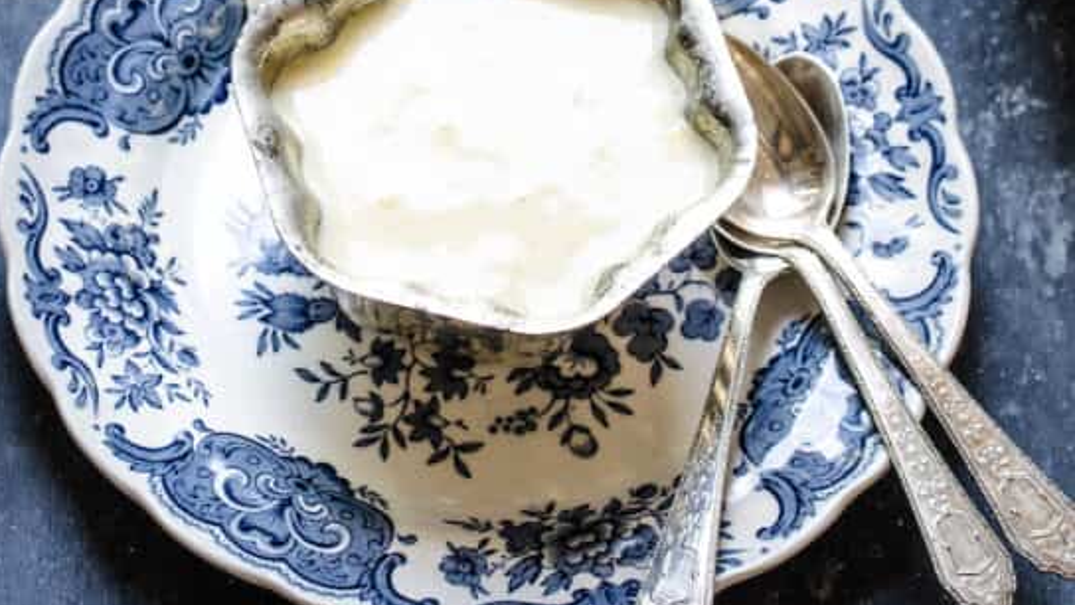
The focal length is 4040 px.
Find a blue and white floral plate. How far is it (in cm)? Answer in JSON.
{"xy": [394, 412], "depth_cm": 71.9}
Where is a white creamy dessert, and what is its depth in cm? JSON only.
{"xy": [495, 135], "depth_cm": 71.5}
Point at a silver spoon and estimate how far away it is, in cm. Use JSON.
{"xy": [714, 437], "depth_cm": 70.2}
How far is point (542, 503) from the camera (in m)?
0.710
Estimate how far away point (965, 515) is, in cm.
69.0
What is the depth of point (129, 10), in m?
0.751
